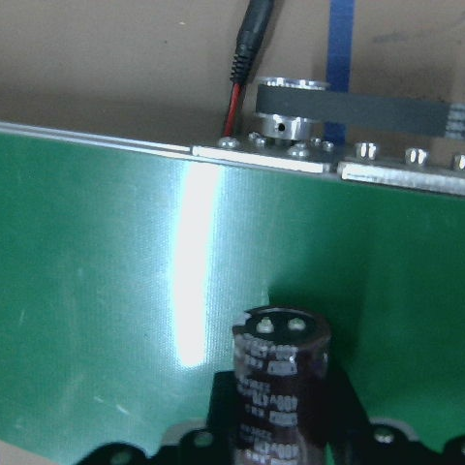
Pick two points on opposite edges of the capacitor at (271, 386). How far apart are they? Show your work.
Physical span: about 2.8 cm
Opposite edges: (236, 386), (326, 386)
Span in pixels = 326 - 236 = 90 px
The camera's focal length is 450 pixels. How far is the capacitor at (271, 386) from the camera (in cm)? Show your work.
Distance from the camera = focal length * physical span / span in pixels = 450 * 2.8 / 90 = 14.0 cm
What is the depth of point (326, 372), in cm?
14.2
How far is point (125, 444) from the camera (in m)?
0.108
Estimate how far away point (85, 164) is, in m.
0.168
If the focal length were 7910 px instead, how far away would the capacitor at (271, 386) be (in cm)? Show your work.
Distance from the camera = focal length * physical span / span in pixels = 7910 * 2.8 / 90 = 246.1 cm
